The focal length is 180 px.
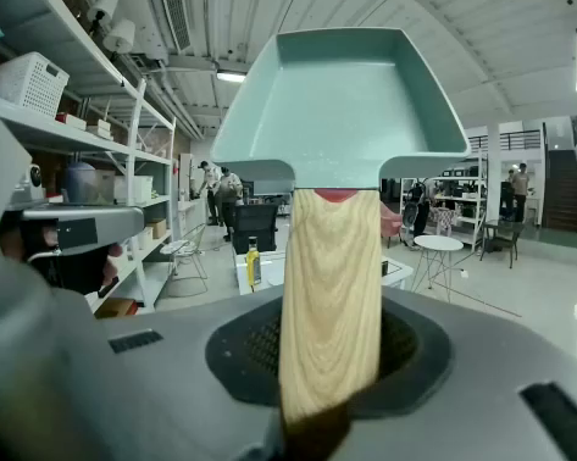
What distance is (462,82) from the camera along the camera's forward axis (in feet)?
4.460

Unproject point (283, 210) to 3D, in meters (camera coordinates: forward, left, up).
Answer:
(6.787, 0.188, 0.722)

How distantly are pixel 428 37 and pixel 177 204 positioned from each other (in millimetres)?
4017

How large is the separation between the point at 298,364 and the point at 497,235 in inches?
162.91

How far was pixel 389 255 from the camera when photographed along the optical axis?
114.73 inches

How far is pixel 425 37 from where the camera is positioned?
0.922 meters

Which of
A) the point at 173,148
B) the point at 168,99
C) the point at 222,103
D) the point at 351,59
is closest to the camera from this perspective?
the point at 351,59

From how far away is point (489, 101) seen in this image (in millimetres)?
1492

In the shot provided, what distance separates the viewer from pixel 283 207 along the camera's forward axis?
6.779 meters

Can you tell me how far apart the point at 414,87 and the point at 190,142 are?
6.748 meters

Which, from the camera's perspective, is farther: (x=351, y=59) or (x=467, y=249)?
(x=467, y=249)

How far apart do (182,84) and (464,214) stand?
6102 mm

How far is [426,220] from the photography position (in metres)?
2.896

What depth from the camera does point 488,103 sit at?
1.540 m

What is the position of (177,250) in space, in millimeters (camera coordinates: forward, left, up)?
(1934, 1176, -241)

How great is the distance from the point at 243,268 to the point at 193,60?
109.52 inches

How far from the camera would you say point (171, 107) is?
2878 millimetres

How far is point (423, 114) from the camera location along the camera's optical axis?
9.9 cm

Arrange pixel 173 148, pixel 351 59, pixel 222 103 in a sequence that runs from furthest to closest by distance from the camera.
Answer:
pixel 173 148 > pixel 222 103 > pixel 351 59

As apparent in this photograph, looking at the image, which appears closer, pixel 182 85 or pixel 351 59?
pixel 351 59

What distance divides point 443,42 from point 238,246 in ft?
10.980

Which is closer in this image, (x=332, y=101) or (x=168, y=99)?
(x=332, y=101)

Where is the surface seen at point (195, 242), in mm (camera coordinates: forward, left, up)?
(2249, 1122, -163)
